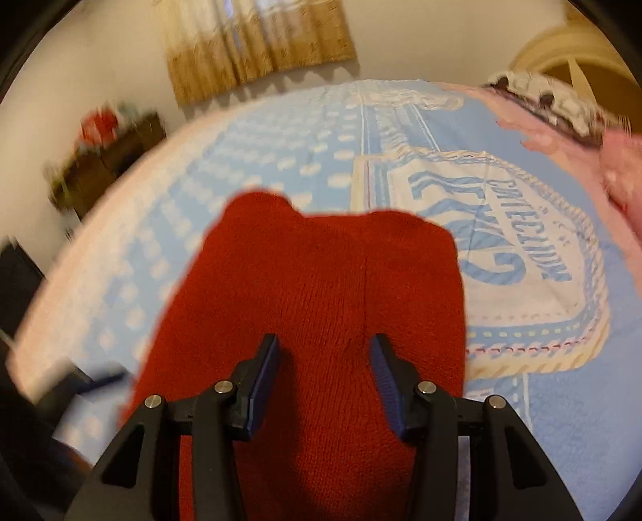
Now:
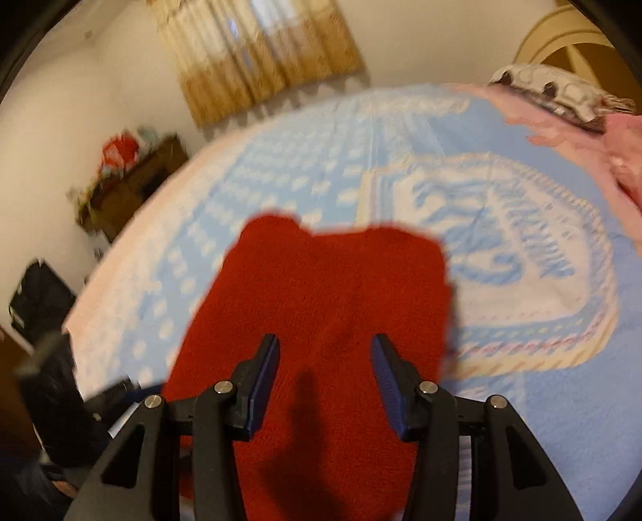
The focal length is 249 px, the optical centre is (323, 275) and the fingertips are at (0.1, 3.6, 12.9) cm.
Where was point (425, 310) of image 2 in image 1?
[438, 306]
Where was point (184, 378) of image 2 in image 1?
[160, 372]
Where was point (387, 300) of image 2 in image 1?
[395, 293]
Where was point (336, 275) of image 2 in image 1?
[339, 262]
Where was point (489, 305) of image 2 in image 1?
[492, 305]
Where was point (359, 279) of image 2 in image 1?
[362, 267]
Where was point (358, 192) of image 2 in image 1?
[350, 177]
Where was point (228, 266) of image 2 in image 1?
[210, 247]
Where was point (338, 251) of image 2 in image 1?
[338, 234]
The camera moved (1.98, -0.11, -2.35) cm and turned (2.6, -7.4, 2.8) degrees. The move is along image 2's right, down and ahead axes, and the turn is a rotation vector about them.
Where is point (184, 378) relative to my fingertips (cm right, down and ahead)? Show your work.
Match in image 1: (160, 372)
Lens distortion: too large to triangulate
Depth by eye: about 14.9 cm
Right of the camera: about -10.1 cm
Down from the camera: about 7.5 cm
From the fingertips = (right, down, depth) - fingertips = (-10.1, 7.5, 14.9) - (0.1, 3.6, 12.9) = (-10.2, 3.9, 2.0) cm
Between the fingers? no
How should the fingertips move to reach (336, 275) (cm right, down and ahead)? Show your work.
Match in image 1: (339, 262)
Lens distortion: small
Corrected for the turn = (339, 262) rotated by (-2.6, 7.4, -2.8) degrees = (371, 272)
Shift in x = 371 - 336 = 35 px
Pixels from centre = 371 - 323 = 48 px
Depth = (focal length * move right - pixels from centre * move ahead) / shift = (249 * 1.98 - 48 * (-2.35)) / 35 = (493.02 - (-112.8)) / 35 = 605.82 / 35 = 17.3 cm
Right of the camera = (x - centre x) * depth / focal length = (336 - 323) * 17.3 / 249 = 0.9 cm
Down from the camera = (y - centre y) * depth / focal length = (275 - 275) * 17.3 / 249 = 0.0 cm
From the fingertips = (right, down, depth) - fingertips = (0.9, 0.0, 17.3) - (0.1, 3.6, 12.9) = (0.8, -3.6, 4.4) cm
Between the fingers? no
